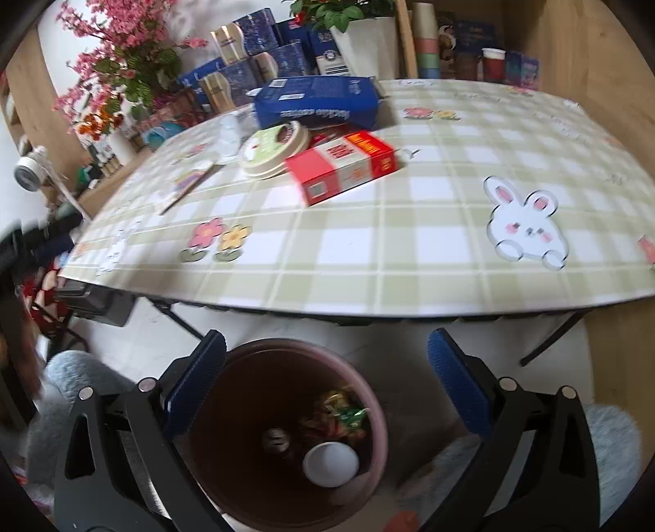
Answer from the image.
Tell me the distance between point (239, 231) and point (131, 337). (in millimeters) approx. 1015 millimetres
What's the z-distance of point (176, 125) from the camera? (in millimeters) approx. 641 millimetres
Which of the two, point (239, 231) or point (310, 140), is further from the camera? point (310, 140)
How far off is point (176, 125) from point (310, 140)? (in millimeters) approx. 692 millimetres
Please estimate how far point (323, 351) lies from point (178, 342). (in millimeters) approx. 705 millimetres
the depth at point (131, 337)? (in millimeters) approx. 791 millimetres
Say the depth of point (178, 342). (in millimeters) approx. 733 millimetres
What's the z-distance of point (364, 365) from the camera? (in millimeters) approx. 575 millimetres
